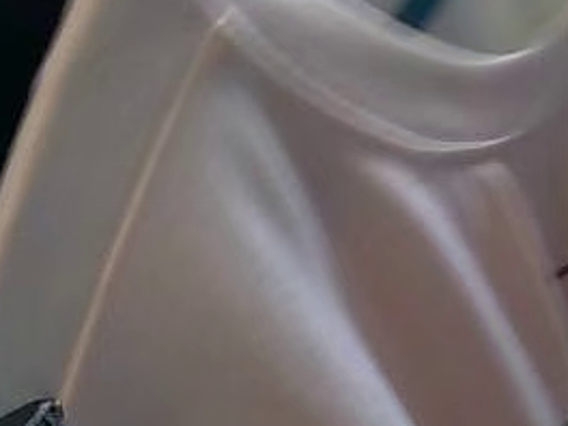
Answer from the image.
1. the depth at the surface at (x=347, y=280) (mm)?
roughly 140 millimetres
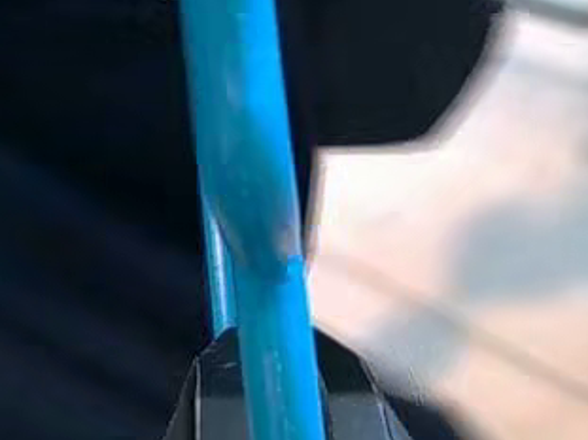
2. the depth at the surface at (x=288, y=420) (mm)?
roughly 65 millimetres
